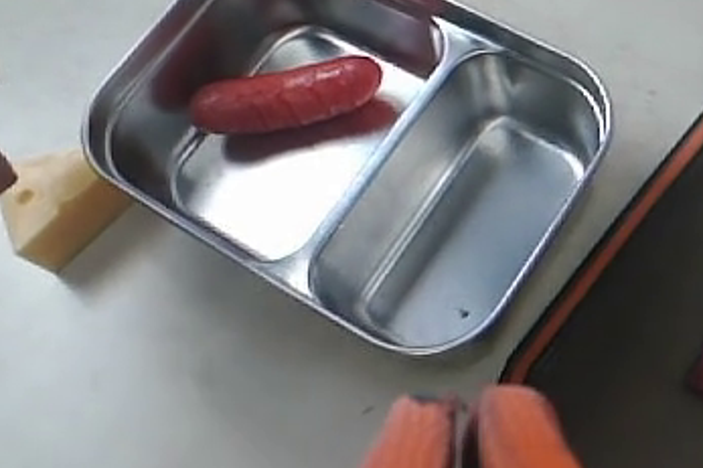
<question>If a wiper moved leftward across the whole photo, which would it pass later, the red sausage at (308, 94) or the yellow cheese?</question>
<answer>the yellow cheese</answer>
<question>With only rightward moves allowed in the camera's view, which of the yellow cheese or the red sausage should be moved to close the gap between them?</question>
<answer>the yellow cheese</answer>
